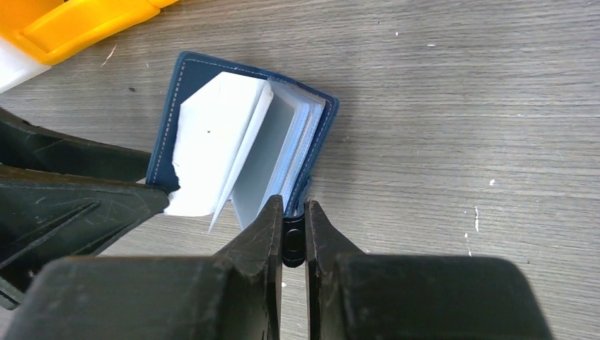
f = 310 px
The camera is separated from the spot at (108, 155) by twenty-one centimetres.
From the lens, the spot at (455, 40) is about eighteen centimetres away.
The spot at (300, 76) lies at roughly twenty-one centimetres from the camera.
